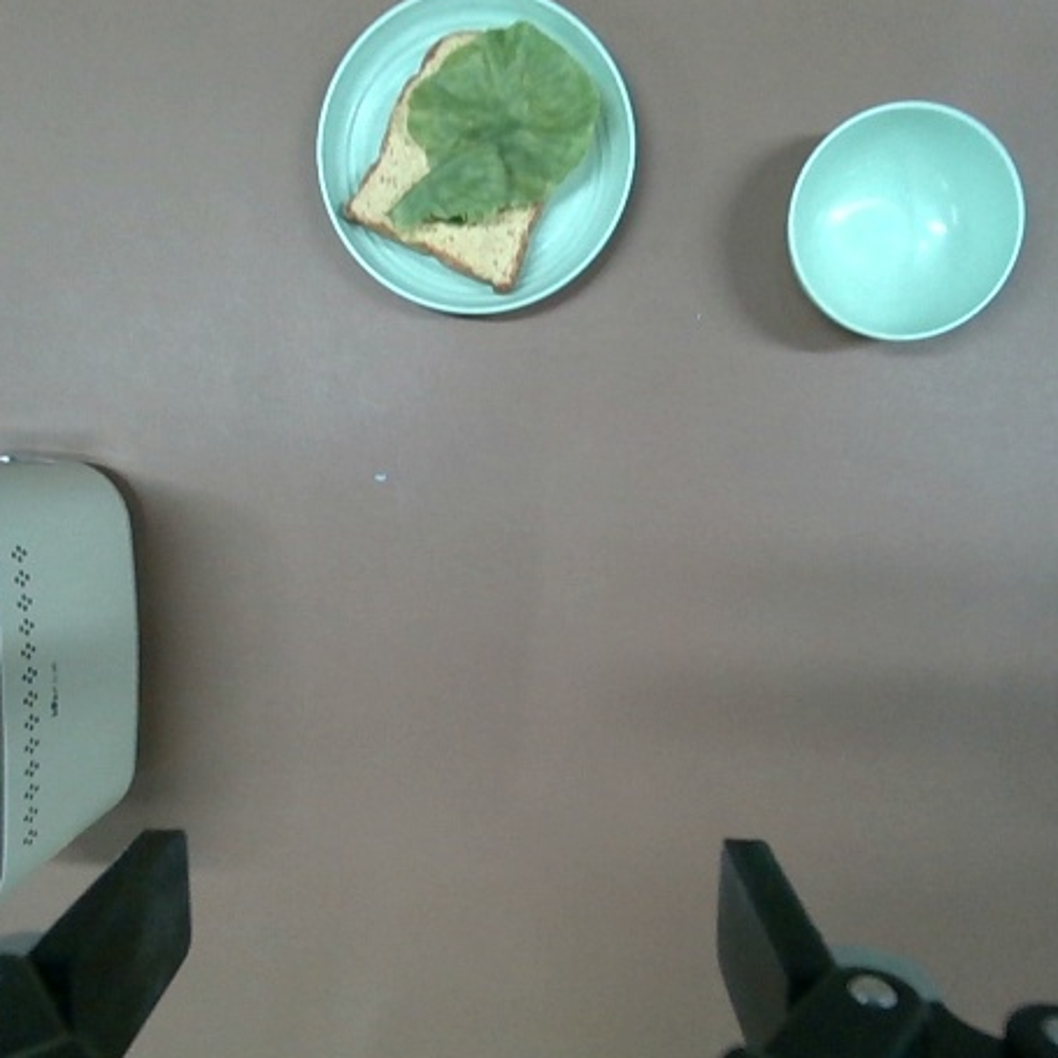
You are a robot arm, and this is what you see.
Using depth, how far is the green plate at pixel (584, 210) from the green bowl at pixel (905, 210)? The estimated distance from the green bowl at pixel (905, 210) to the green plate at pixel (584, 210) is 20.2 cm.
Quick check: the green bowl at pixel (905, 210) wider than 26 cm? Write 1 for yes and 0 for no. 0
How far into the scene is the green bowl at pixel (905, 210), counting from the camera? The range from the camera to the green bowl at pixel (905, 210) is 56.4 cm.
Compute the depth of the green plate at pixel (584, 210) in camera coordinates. The camera is separated from the green plate at pixel (584, 210) by 57.6 cm.
